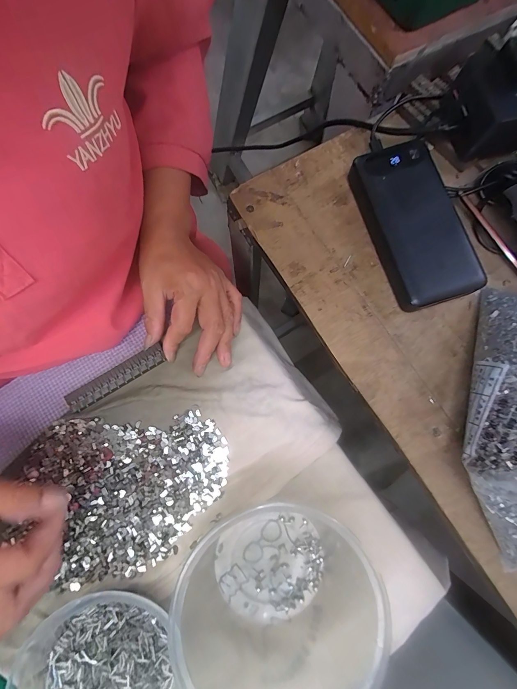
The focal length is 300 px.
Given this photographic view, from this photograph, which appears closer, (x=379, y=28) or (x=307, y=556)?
(x=307, y=556)

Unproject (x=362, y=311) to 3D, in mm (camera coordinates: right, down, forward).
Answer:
(98, -31, 284)

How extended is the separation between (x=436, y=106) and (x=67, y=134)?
34.9 centimetres

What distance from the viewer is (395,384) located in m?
0.272

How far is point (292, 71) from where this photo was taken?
133.2 centimetres

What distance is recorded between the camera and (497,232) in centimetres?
28.6

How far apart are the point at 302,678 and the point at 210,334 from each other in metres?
0.298

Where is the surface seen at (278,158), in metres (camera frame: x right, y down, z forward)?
(0.073, -0.678, 1.107)

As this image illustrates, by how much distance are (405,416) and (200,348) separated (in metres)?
0.192

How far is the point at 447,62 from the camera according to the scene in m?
0.452

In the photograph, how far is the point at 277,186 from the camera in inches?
12.12

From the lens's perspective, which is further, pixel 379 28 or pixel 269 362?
pixel 379 28

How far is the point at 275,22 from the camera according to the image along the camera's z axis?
57.8 centimetres

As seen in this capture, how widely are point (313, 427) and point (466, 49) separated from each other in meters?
0.590

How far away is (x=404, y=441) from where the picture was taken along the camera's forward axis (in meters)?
0.262

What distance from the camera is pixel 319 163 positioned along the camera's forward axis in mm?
314

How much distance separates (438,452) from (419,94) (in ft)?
1.176

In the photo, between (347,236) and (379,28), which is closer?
(347,236)

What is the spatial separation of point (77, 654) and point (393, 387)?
12.86 inches

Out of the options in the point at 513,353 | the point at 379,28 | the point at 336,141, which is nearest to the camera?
the point at 513,353

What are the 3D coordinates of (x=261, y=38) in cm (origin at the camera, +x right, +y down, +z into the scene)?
(0.7, -61.3, 60.7)

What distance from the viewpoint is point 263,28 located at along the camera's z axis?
1.923 ft

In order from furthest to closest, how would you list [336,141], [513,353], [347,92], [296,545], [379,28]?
[347,92]
[379,28]
[336,141]
[296,545]
[513,353]
